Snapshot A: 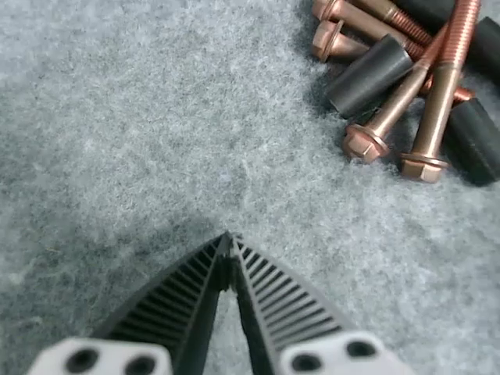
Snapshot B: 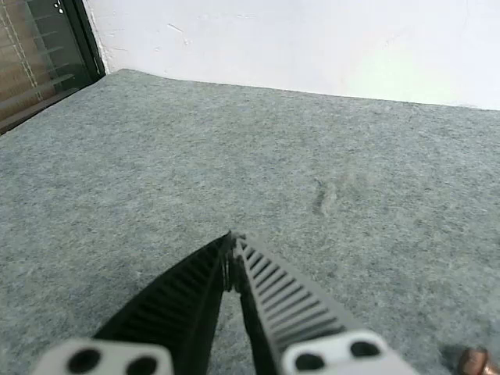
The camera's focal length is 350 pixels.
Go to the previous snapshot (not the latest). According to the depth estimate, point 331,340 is 0.075 m from the camera.
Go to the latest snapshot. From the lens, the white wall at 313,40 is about 0.367 m away.
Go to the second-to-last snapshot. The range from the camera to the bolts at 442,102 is 0.129 m.
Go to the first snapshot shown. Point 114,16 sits 0.161 m from the camera.
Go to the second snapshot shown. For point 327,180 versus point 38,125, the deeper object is point 38,125.
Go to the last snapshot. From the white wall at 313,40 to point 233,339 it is 0.302 m.
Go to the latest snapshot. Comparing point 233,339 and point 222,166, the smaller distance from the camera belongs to point 233,339.
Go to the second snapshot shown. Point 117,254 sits 0.235 m from the camera.
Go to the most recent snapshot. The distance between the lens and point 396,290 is 0.211 m.
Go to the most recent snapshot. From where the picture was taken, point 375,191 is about 0.278 m away.
